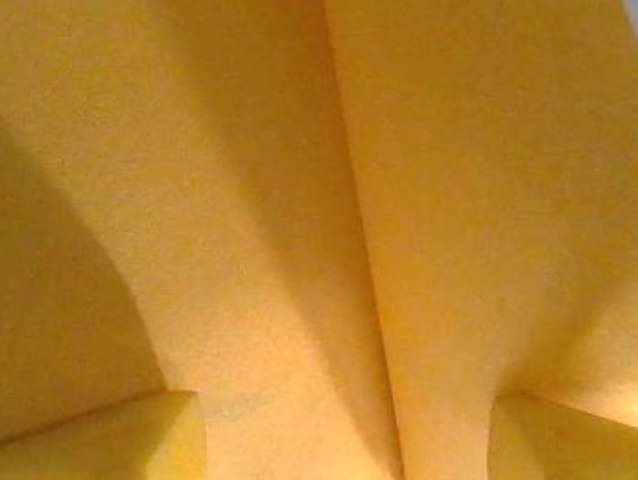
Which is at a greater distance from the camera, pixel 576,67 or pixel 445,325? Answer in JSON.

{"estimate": "pixel 445,325"}

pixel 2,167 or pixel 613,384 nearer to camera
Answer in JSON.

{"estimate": "pixel 2,167"}

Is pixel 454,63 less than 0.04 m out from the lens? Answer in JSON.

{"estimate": false}

